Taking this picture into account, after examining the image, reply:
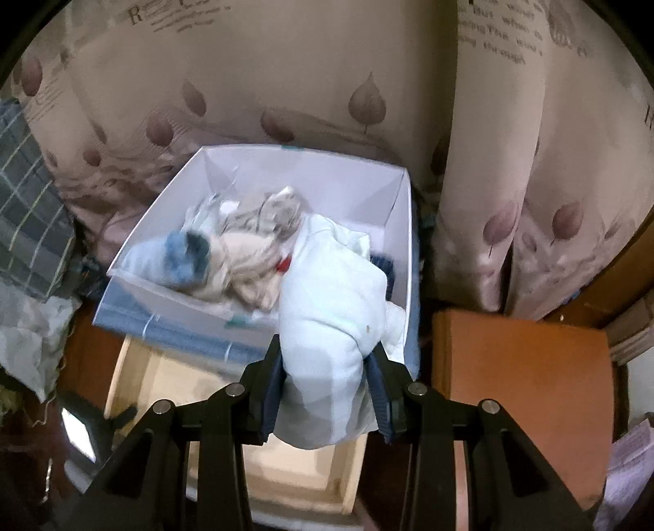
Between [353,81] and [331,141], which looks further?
[331,141]

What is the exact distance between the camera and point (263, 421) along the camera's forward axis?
6.6 centimetres

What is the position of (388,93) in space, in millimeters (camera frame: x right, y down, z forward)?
(83, -237, 254)

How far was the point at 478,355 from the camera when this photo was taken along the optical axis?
259mm

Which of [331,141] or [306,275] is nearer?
[306,275]

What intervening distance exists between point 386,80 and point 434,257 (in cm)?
29.7

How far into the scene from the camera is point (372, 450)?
31.4 cm

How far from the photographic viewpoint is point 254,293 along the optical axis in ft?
0.899

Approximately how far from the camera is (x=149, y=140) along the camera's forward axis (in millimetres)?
379

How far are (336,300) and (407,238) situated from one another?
0.156m

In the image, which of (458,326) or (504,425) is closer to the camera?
(504,425)

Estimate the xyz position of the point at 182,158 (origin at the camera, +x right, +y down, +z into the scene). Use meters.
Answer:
(-0.309, -0.262, 0.446)

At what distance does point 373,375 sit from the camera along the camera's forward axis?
0.090m

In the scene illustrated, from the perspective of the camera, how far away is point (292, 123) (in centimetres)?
33.5

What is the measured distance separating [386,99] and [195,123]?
0.335 m

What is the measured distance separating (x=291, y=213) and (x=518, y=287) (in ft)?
1.692

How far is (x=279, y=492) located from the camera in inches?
11.23

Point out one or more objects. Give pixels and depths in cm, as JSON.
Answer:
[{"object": "pale blue-white garment", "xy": [331, 319], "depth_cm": 9.4}, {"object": "white box", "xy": [261, 172], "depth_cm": 33.2}]
